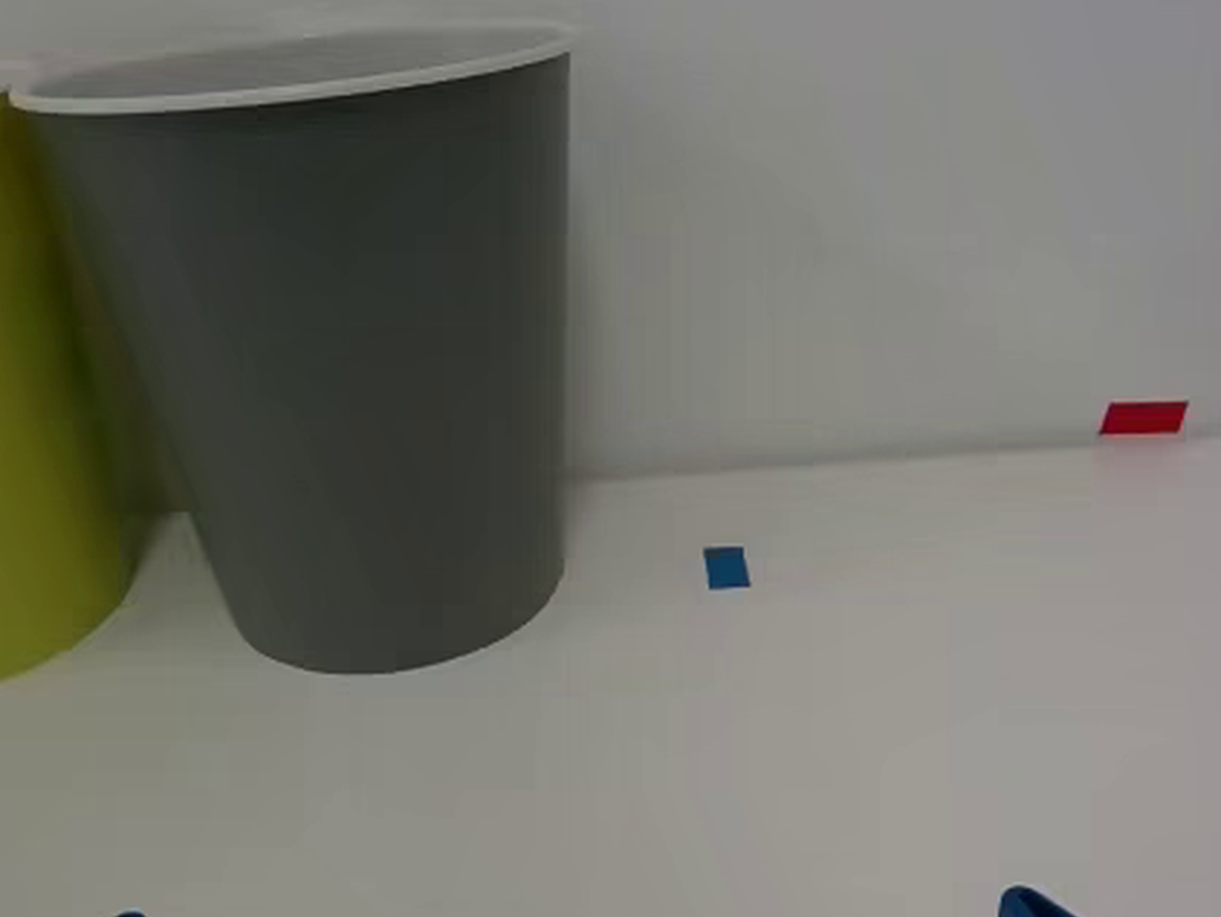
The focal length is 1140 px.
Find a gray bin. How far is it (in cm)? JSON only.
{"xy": [351, 360], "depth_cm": 39.7}
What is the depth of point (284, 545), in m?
0.444
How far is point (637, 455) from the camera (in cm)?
62.7
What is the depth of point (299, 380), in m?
0.399
